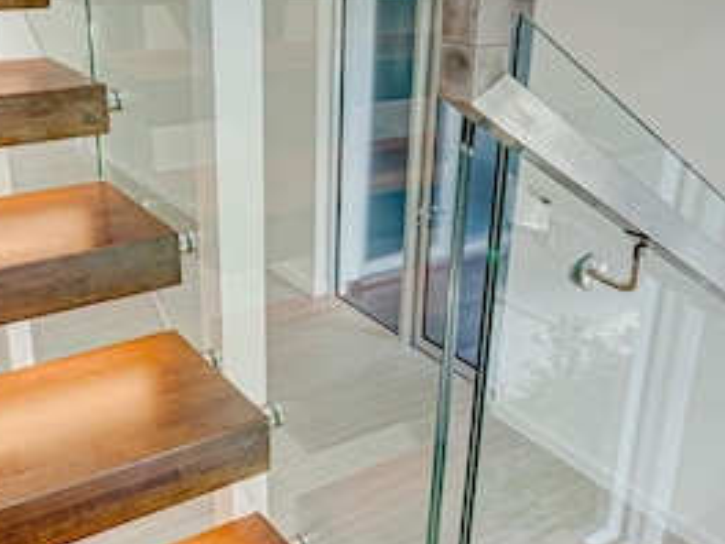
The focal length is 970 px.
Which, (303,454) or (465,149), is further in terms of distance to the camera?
(303,454)

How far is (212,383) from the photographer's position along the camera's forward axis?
1.34 m

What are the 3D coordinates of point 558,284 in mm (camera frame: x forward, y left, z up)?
(1758, -358, -25)

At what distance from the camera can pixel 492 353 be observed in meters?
1.29

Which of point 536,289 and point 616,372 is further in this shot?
point 616,372

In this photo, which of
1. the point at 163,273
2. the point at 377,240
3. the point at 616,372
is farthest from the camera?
the point at 616,372

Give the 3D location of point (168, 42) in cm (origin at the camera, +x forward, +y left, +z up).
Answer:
(166, 32, 37)

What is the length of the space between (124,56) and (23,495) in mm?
842

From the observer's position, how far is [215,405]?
127cm

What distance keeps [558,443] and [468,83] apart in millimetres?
1653

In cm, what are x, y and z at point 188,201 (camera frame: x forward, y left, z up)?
(159, 28, 11)

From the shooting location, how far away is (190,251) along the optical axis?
1.54 m

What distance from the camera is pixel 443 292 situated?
52.2 inches

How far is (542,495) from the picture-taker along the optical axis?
6.49 feet

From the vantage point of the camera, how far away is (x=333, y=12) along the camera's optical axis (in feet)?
5.20

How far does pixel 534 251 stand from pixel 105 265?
2.01ft

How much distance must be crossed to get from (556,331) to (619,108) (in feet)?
3.55

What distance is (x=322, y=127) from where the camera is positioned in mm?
1972

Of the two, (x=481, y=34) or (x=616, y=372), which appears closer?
(x=481, y=34)

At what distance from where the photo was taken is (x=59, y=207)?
1.55 meters

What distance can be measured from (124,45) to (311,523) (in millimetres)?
849

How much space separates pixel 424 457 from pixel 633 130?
0.53 metres

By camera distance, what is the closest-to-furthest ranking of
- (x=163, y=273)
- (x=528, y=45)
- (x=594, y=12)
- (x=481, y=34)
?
(x=481, y=34) < (x=528, y=45) < (x=163, y=273) < (x=594, y=12)
